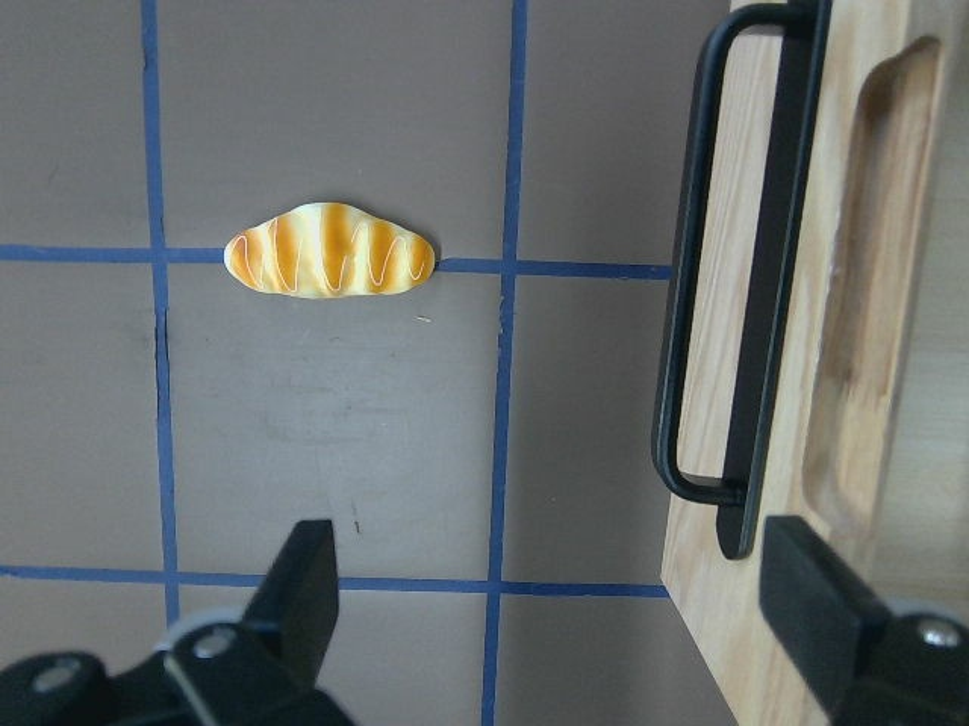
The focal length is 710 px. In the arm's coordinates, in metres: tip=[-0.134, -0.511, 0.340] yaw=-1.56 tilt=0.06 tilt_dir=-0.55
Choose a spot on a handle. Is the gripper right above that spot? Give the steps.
Handle: at (691, 303)
Going straight down, the gripper lands at: (507, 341)
Error right in the image ≈ 0.060 m
Error up in the image ≈ 0.043 m
Image right, in the arm's axes = (cos(yaw), sin(yaw)) = (cos(-1.56), sin(-1.56)) = (0.011, -1.000)
Image up, in the arm's axes = (-sin(yaw), cos(yaw)) = (1.000, 0.011)
Move = error right * image right + error up * image up = 0.060 * (0.011, -1.000) + 0.043 * (1.000, 0.011) = (0.044, -0.060) m
New position = tip + move = (-0.134, -0.511) + (0.044, -0.060) = (-0.090, -0.571) m
Length of the move = sqrt(0.044^2 + (-0.060)^2) = 0.074 m
Lined up (within 0.02 m)? 0.074 >= 0.02, so no
